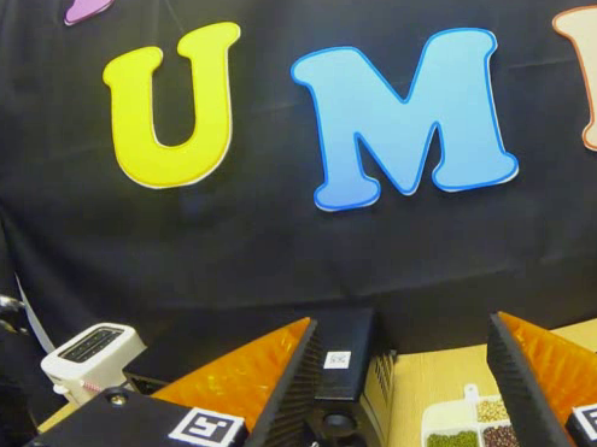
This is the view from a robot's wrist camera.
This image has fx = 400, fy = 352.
Camera-to-pixel 568,219 range, in centimetres?
56 centimetres
camera to pixel 134,305 longer than camera to pixel 491,416? Write 1 for yes and 0 for no.
1
What's the 3D distance pixel 335,88 to pixel 134,305, in centimetres?
63 centimetres
between pixel 421,306 and pixel 429,13 which is further from camera
pixel 421,306
Estimate how far from the lens pixel 335,88 is. (in centimetres)
60 centimetres
What distance is pixel 174,92 from the camera at, in centimetres?
67 centimetres
If you stretched a string from pixel 174,92 straight to pixel 429,13, how long would it be, in centimetres?
49 centimetres
